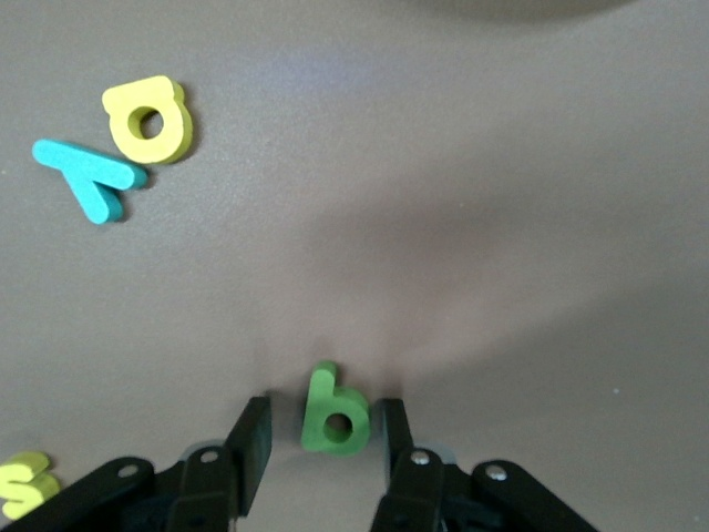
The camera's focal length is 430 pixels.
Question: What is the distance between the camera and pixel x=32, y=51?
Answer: Somewhere near 14.2 cm.

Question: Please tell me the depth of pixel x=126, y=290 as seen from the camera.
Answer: Looks like 15.5 cm.

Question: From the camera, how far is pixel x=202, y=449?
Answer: 12.0 cm, roughly.

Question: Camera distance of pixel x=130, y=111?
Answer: I'd estimate 13.6 cm.

